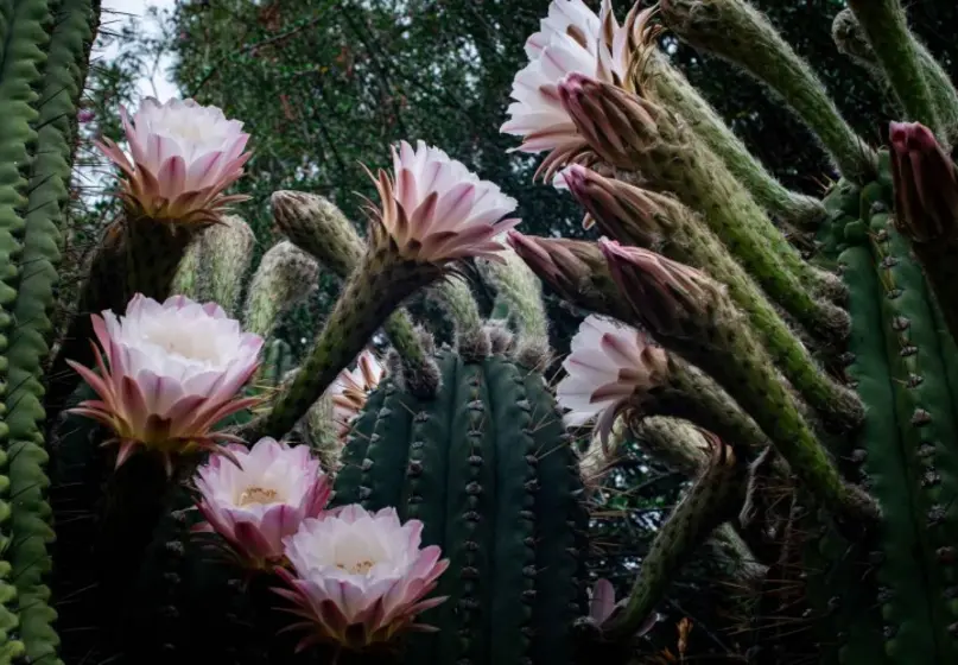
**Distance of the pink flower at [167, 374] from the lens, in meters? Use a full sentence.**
From where the picture was taken, the pink flower at [167, 374] is about 0.856 meters away.

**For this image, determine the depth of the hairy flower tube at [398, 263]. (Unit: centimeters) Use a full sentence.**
From the lens, the hairy flower tube at [398, 263] is about 97.3 centimeters away.

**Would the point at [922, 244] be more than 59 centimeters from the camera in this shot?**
yep

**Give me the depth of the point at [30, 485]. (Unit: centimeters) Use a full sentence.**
Looking through the camera, the point at [30, 485] is about 86.0 centimeters away.

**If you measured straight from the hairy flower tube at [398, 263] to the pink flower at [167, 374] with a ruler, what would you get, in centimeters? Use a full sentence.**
A string stretched from the hairy flower tube at [398, 263] to the pink flower at [167, 374] would measure 17.1 centimeters.

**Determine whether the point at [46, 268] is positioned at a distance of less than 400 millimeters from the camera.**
nope

